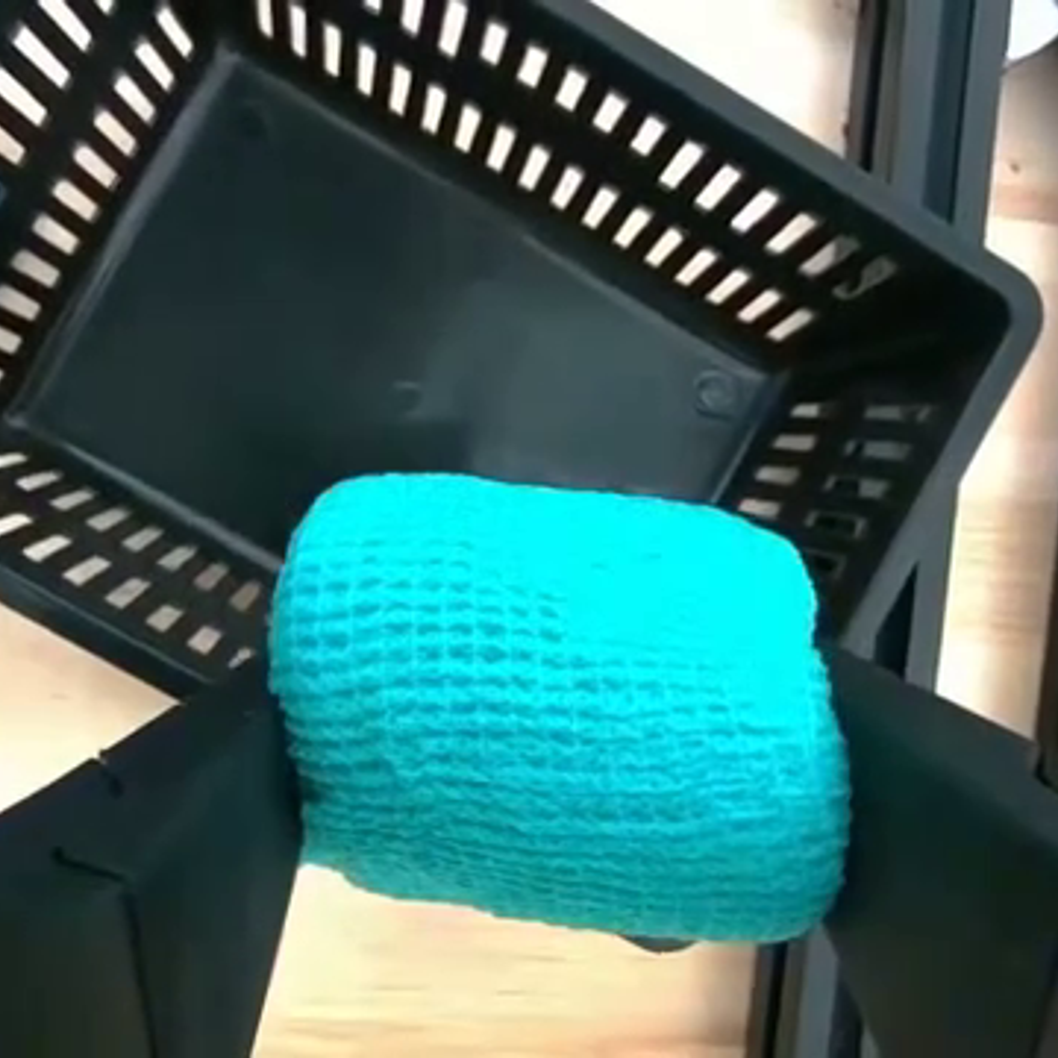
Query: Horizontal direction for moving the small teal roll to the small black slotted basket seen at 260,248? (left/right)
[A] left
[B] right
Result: A
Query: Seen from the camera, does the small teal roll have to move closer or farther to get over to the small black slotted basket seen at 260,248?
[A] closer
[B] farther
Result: B
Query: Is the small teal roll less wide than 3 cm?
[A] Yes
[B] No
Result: B
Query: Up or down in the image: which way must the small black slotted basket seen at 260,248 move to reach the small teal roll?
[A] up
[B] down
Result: B
